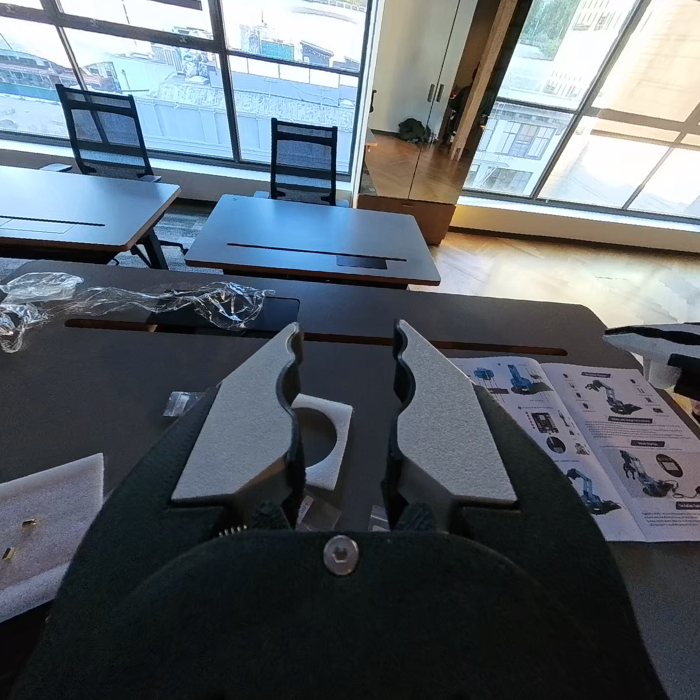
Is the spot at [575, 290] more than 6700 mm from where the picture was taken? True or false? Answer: False.
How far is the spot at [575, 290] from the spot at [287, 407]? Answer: It comes to 361.8 cm.
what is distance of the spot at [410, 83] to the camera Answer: 217.6 cm from the camera.
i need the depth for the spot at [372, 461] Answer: About 38.8 cm from the camera.
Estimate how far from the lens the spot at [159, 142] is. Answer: 290.5 cm.
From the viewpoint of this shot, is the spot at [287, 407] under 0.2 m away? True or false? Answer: True.
